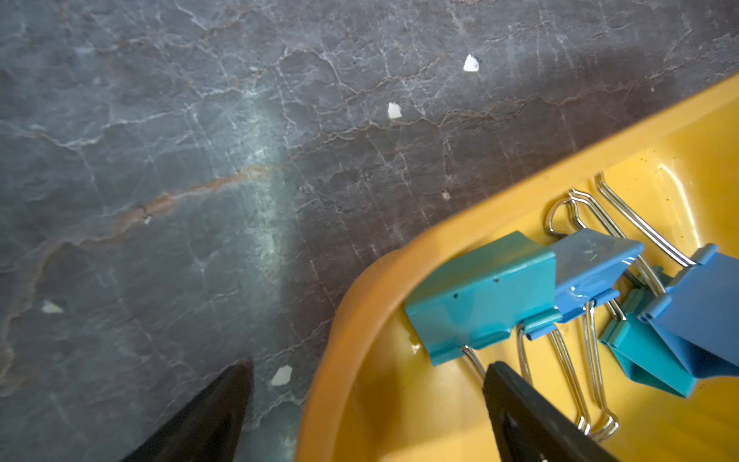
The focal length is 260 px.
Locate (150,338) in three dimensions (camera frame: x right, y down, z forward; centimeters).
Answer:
(-7.8, 3.7, 9.4)

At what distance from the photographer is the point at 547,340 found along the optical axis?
12.9 centimetres

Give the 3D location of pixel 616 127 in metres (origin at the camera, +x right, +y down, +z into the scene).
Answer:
(0.146, -0.055, 0.151)

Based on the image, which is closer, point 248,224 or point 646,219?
point 248,224

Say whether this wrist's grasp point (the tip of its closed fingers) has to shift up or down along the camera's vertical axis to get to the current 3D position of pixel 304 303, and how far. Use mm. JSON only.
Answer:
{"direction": "up", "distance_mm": 21}

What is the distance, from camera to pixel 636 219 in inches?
5.38

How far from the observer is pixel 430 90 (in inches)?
4.87

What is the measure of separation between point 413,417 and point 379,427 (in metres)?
0.015

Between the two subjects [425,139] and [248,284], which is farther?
[425,139]

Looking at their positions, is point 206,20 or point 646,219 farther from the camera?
point 646,219

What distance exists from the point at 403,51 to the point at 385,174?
0.056 metres

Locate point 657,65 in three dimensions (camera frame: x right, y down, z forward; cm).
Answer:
(18.1, -9.5, 16.1)

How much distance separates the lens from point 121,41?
0.095m

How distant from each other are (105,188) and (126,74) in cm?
4.0

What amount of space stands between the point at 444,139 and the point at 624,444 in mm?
179

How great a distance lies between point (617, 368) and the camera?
139 millimetres

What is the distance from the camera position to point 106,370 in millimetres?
90

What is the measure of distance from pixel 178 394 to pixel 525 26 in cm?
22.5

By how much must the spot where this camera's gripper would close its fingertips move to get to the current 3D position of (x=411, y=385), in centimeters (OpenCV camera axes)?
(1.9, 1.3, 1.7)

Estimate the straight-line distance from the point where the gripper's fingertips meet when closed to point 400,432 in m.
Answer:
0.037

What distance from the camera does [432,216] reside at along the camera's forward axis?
0.121 metres

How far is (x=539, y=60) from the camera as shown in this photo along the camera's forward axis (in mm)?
140

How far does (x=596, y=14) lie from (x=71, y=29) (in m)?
0.252

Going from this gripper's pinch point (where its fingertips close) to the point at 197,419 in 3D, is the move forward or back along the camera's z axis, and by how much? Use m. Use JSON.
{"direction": "back", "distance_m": 0.027}

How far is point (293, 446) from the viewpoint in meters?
0.103
